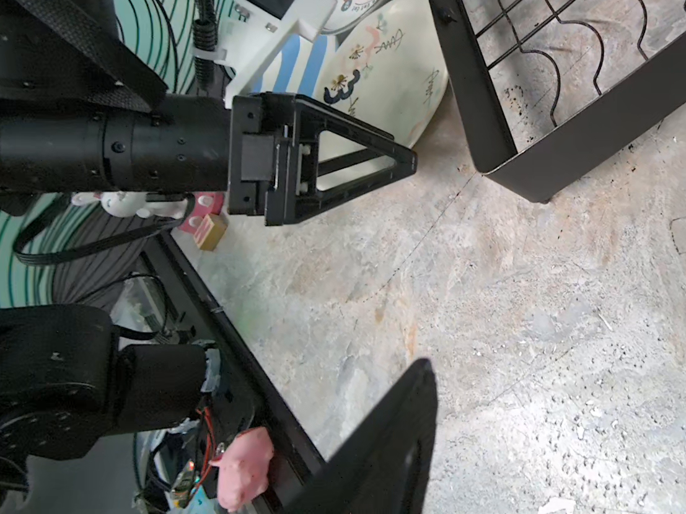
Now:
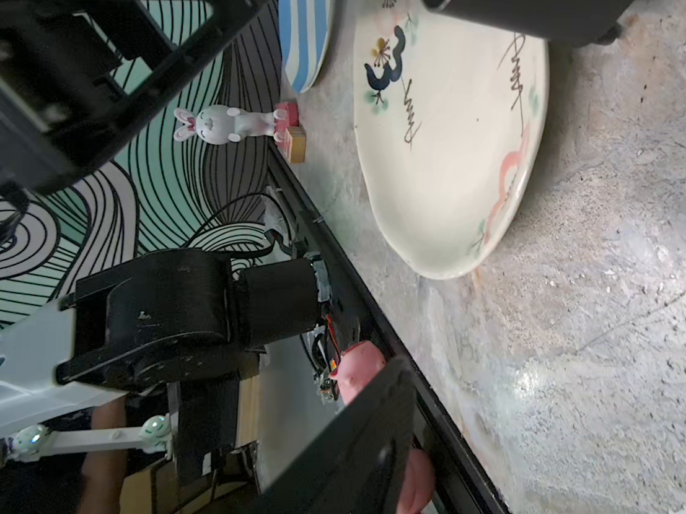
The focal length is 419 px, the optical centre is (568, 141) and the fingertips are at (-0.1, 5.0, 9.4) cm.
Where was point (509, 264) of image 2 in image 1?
[444, 342]
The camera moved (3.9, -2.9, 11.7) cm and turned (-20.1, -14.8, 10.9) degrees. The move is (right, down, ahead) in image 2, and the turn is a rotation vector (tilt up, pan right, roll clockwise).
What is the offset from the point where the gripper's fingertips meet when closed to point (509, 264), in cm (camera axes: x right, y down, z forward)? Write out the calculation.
In image 1: (444, 342)
Lens distortion: small, but non-square pixels can throw off triangulation
Depth: about 20.5 cm
Right of the camera: about -2.9 cm
Down from the camera: about 5.7 cm
From the fingertips = (right, down, depth) - fingertips = (-2.9, 5.7, 20.5) - (-0.1, 5.0, 9.4) = (-2.8, 0.7, 11.1) cm
Between the fingers? no
